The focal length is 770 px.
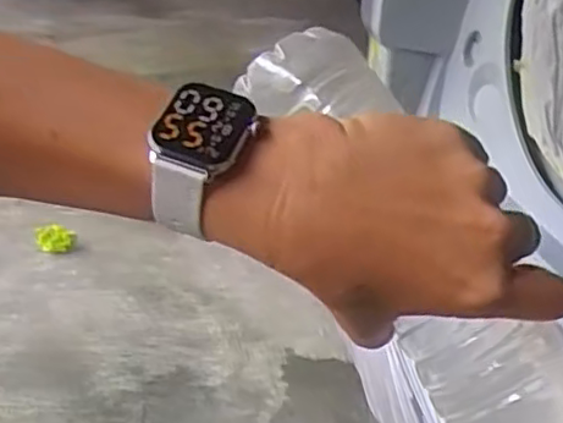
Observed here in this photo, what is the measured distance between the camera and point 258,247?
323 millimetres

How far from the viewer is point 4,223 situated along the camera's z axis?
1.818m

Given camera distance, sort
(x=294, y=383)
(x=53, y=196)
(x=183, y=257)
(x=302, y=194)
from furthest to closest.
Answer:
(x=183, y=257)
(x=294, y=383)
(x=53, y=196)
(x=302, y=194)

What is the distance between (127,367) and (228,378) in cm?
18.6

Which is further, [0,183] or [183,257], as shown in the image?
[183,257]

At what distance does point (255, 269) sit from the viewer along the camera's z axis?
5.491ft

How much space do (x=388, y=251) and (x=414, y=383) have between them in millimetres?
278

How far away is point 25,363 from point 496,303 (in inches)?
49.02

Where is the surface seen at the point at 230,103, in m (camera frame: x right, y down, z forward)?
(-0.022, -0.046, 0.331)

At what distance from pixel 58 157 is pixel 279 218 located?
0.099 m

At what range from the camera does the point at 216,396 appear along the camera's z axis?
54.66 inches

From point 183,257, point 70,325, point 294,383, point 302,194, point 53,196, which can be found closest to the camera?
point 302,194

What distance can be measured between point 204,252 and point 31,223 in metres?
0.413

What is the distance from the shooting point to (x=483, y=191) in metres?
0.320

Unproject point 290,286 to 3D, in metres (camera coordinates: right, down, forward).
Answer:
(0.018, 0.157, 1.611)

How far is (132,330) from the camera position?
1539 mm

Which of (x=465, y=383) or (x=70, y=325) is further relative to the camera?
(x=70, y=325)

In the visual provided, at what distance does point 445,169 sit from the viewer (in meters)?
0.318

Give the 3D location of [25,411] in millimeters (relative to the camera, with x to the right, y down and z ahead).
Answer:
(-426, 332, 1294)

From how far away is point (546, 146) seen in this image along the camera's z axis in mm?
575

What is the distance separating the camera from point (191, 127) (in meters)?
0.318

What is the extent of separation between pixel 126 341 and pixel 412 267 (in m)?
1.263
